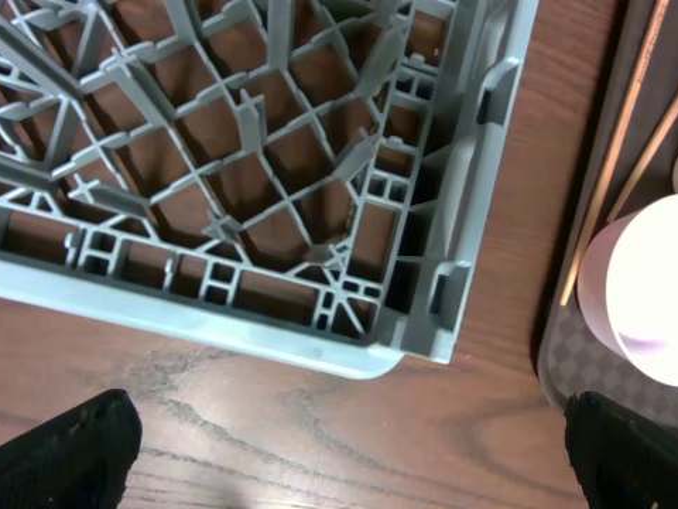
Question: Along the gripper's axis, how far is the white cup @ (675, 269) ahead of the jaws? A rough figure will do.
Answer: Roughly 8 in.

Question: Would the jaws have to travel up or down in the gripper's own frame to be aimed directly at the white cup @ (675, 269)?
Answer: You'd move down.

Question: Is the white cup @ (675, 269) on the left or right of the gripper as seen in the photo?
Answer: Going by the photo, right.

